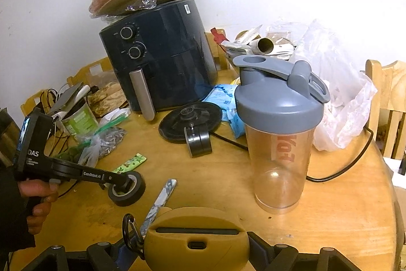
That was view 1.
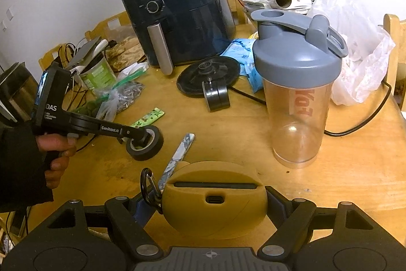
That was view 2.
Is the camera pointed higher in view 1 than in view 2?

Yes.

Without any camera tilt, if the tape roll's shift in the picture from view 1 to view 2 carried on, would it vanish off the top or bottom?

Top.

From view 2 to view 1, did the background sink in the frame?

Yes.

